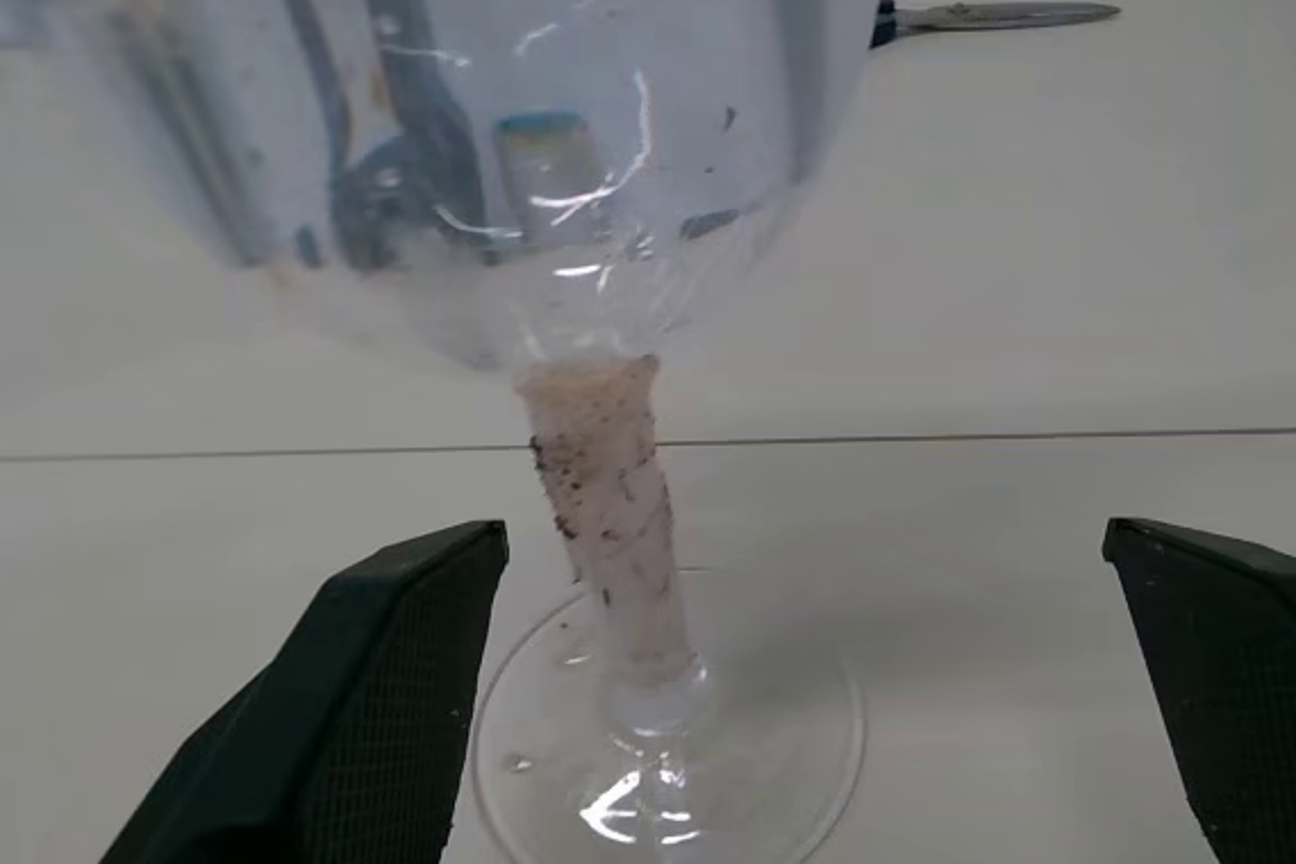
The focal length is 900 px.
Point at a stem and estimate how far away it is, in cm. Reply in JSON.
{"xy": [608, 514], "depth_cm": 10.9}
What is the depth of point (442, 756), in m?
0.080
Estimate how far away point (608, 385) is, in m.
0.101
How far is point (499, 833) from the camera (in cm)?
15.6
